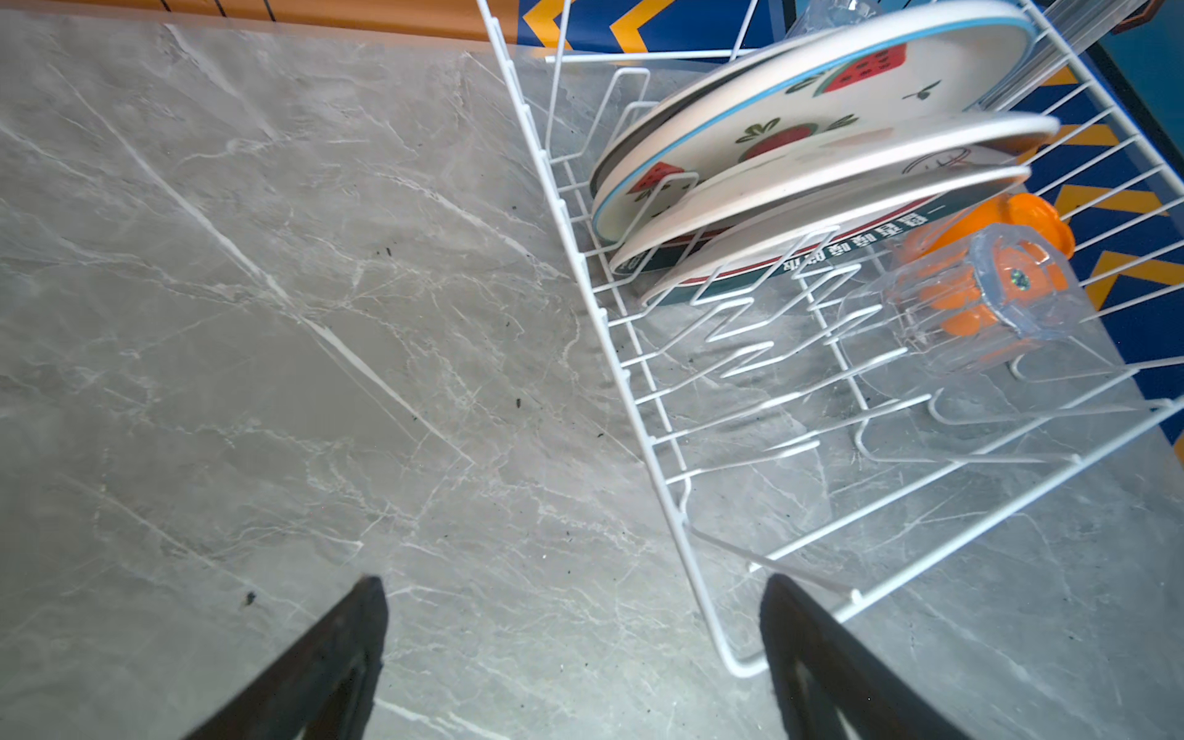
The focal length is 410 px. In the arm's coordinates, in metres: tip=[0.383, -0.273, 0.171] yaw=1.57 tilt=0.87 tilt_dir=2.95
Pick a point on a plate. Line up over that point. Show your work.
Plate: pixel (939, 52)
Going straight down, the gripper lands at: (513, 565)
Offset right in the image ≈ 0.152 m
Offset up in the image ≈ 0.188 m
Image right, in the arm's axes = (cos(yaw), sin(yaw)) = (cos(1.57), sin(1.57)) = (0.001, 1.000)
Image up, in the arm's axes = (-sin(yaw), cos(yaw)) = (-1.000, 0.001)
Move = offset right * image right + offset up * image up = 0.152 * (0.001, 1.000) + 0.188 * (-1.000, 0.001) = (-0.188, 0.152) m
Target = tip + move = (0.383, -0.273) + (-0.188, 0.152) = (0.195, -0.121) m
Distance to move = sqrt((-0.188)^2 + 0.152^2) = 0.242 m
Lined up before moving (within 0.02 m)? 0.242 >= 0.02, so no
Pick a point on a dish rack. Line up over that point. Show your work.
Dish rack: pixel (725, 332)
Going straight down, the gripper lands at: (513, 565)
Offset right in the image ≈ 0.151 m
Offset up in the image ≈ 0.148 m
Image right, in the arm's axes = (cos(yaw), sin(yaw)) = (cos(1.57), sin(1.57)) = (0.001, 1.000)
Image up, in the arm's axes = (-sin(yaw), cos(yaw)) = (-1.000, 0.001)
Move = offset right * image right + offset up * image up = 0.151 * (0.001, 1.000) + 0.148 * (-1.000, 0.001) = (-0.148, 0.151) m
Target = tip + move = (0.383, -0.273) + (-0.148, 0.151) = (0.235, -0.122) m
Distance to move = sqrt((-0.148)^2 + 0.151^2) = 0.211 m
Lined up before moving (within 0.02 m)? 0.211 >= 0.02, so no
